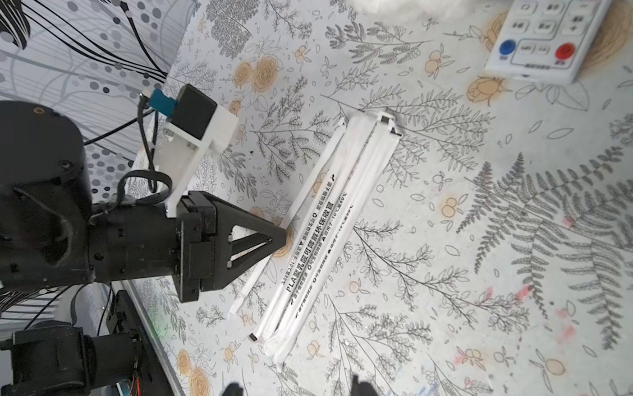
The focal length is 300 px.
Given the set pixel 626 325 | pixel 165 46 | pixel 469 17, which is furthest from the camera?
pixel 165 46

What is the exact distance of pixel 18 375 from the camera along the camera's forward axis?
28.9 cm

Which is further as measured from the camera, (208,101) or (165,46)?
(165,46)

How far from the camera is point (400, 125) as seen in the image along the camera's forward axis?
0.26 m

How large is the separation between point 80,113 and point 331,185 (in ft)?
1.61

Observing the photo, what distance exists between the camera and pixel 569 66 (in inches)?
7.59

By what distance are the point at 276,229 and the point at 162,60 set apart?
45.0 centimetres

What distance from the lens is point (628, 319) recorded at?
0.17 m

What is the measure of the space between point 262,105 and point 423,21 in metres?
0.18

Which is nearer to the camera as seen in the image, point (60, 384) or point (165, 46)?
point (60, 384)

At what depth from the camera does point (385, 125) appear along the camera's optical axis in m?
0.26

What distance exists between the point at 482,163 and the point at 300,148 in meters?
0.16

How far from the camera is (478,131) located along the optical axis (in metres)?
0.23

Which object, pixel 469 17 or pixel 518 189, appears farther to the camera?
pixel 469 17

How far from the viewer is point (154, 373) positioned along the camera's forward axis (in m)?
0.38

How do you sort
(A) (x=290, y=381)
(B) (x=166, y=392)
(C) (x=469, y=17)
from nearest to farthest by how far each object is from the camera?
(C) (x=469, y=17) → (A) (x=290, y=381) → (B) (x=166, y=392)

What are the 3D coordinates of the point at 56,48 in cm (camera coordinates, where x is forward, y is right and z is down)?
(45.1, -39.3, -20.7)

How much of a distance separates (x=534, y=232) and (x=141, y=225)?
26.7 centimetres

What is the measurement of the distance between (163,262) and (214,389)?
18.8cm

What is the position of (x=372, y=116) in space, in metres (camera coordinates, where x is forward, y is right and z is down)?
(0.272, 0.047, -0.064)

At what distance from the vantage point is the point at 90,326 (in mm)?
515

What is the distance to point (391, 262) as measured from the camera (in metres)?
0.24

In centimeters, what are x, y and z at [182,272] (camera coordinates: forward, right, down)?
(21.4, -9.9, 5.1)
